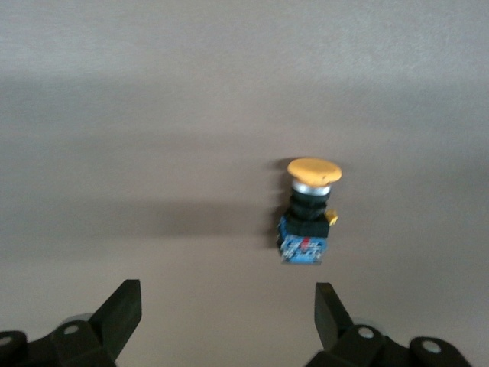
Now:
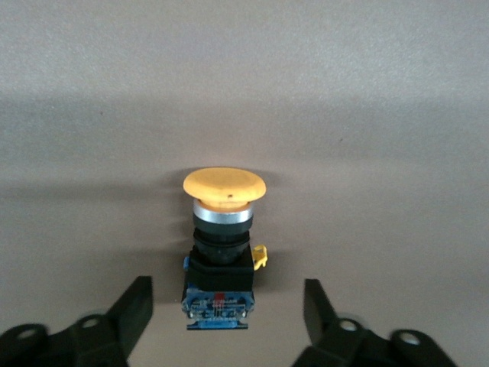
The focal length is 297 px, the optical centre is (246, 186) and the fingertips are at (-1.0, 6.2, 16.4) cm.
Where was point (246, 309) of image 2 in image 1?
[322, 249]
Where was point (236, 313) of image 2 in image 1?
[315, 252]
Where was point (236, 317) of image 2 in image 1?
[315, 255]
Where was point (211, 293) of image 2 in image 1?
[302, 237]
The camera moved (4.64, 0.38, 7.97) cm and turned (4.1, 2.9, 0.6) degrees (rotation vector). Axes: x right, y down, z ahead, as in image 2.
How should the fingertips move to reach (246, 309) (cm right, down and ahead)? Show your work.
Match in image 1: (322, 249)
Lens distortion: small
With the camera's turn undone = (322, 249) rotated by (-4.1, -2.9, -0.6) degrees = (308, 270)
Disparity in x = 308 - 246 = 62 px
Pixels from centre = 308 - 246 = 62 px
Depth = (focal length · move right - pixels from centre · move ahead) / disparity = (297 · 4.64 - 62 · 7.97) / 62 = (1378.08 - 494.14) / 62 = 883.94 / 62 = 14.3 cm
Right of the camera = (x - centre x) · depth / focal length = (246 - 246) · 14.3 / 297 = 0.0 cm
Down from the camera = (y - centre y) · depth / focal length = (309 - 186) · 14.3 / 297 = 5.9 cm
From the fingertips = (right, down, depth) - fingertips = (0.0, 5.9, 14.3) - (-1.0, 6.2, 16.4) = (1.0, -0.3, -2.1) cm
Would the fingertips close on that exact spot? yes
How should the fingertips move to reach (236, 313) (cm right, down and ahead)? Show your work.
Match in image 1: (315, 252)
Lens distortion: small
With the camera's turn undone = (315, 252) rotated by (-4.1, -2.9, -0.6) degrees = (301, 273)
Disparity in x = 301 - 236 = 65 px
Pixels from centre = 301 - 246 = 55 px
Depth = (focal length · move right - pixels from centre · move ahead) / disparity = (297 · 4.64 - 55 · 7.97) / 65 = (1378.08 - 438.35) / 65 = 939.73 / 65 = 14.5 cm
Right of the camera = (x - centre x) · depth / focal length = (236 - 246) · 14.5 / 297 = -0.5 cm
Down from the camera = (y - centre y) · depth / focal length = (313 - 186) · 14.5 / 297 = 6.2 cm
From the fingertips = (right, down, depth) - fingertips = (-0.5, 6.2, 14.5) - (-1.0, 6.2, 16.4) = (0.5, 0.0, -1.9) cm
Would the fingertips close on that exact spot? yes
